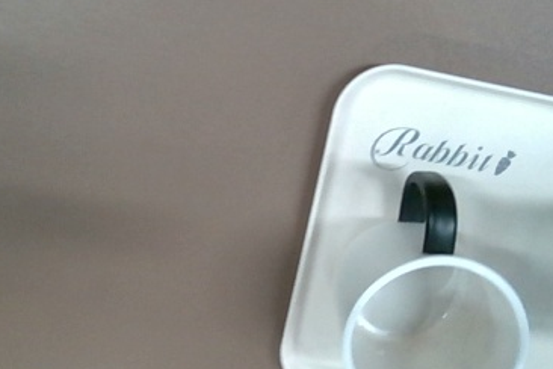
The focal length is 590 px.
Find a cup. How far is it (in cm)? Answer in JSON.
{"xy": [435, 325], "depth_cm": 38.5}
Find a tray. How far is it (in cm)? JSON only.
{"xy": [537, 164], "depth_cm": 36.2}
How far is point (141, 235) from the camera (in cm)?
37.6
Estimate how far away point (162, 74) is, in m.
0.350
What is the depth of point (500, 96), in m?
0.350
